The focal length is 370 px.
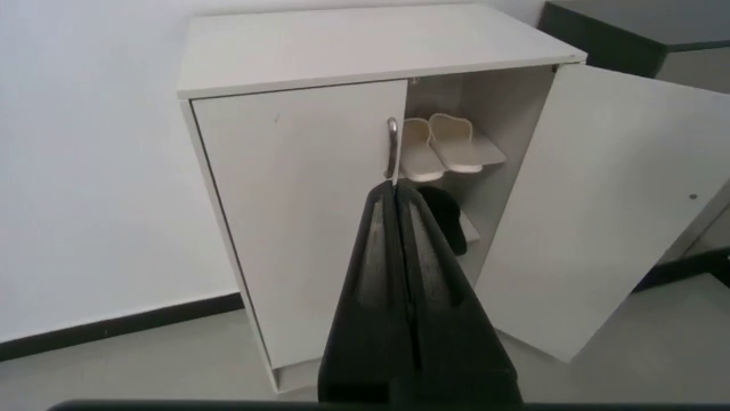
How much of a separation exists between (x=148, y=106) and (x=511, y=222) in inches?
29.60

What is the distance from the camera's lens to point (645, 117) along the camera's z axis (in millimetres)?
546

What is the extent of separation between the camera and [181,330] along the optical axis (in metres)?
1.105

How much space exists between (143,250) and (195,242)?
12.4 cm

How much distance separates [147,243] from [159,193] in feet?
0.528

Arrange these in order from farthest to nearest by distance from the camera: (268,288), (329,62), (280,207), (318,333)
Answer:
(318,333) → (268,288) → (280,207) → (329,62)

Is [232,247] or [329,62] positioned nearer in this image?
[329,62]

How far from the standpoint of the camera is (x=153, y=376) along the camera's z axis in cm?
101.4

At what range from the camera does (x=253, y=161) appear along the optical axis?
0.496 m

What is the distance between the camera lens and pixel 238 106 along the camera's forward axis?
444 mm

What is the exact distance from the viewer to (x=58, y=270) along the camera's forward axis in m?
0.894

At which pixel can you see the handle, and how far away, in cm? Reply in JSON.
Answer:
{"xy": [392, 145], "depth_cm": 53.5}

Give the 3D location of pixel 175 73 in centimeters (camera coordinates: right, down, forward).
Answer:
(-34.6, -24.7, 67.7)

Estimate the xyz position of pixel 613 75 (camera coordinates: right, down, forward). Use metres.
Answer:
(0.356, -0.192, 0.537)

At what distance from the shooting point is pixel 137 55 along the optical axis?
0.657 meters

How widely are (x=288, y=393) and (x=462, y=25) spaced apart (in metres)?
0.942

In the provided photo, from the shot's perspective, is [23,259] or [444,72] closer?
[444,72]

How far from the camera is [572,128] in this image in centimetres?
61.0
